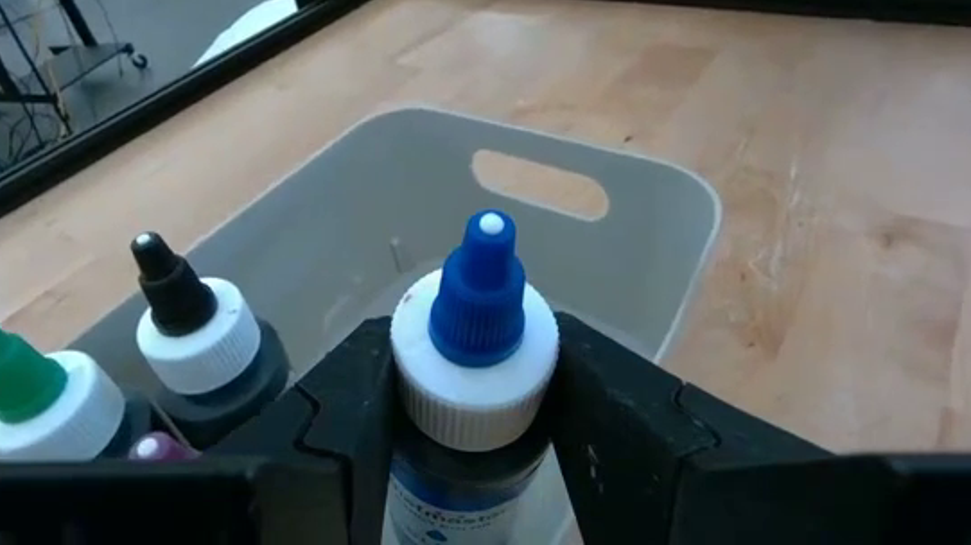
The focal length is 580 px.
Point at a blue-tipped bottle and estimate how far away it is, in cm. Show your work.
Position in the image: (472, 321)
Edges: (400, 376), (549, 378)
Apparent size = sqrt((549 - 400)**2 + (378 - 376)**2) = 149 px
Physical size ~ 2.2 cm
Distance from the camera = focal length * physical size / apparent size = 580 * 2.2 / 149 = 8.6 cm
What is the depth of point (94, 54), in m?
3.119
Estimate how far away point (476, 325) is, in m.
0.084
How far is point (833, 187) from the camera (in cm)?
27.5
